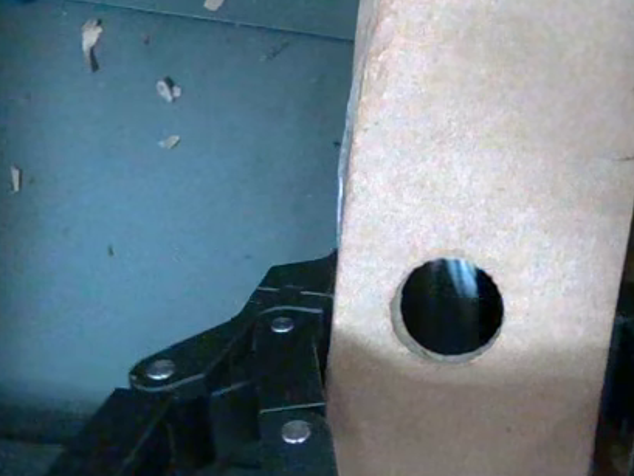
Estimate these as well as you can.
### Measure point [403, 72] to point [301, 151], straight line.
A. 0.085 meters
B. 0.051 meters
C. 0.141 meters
C

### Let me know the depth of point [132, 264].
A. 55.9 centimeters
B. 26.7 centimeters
B

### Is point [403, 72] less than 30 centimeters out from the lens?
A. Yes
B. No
A

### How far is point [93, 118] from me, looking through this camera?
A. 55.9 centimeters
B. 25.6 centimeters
B

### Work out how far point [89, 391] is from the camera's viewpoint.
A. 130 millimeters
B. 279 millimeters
B

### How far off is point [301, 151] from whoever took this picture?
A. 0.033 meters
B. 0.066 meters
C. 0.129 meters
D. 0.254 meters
D

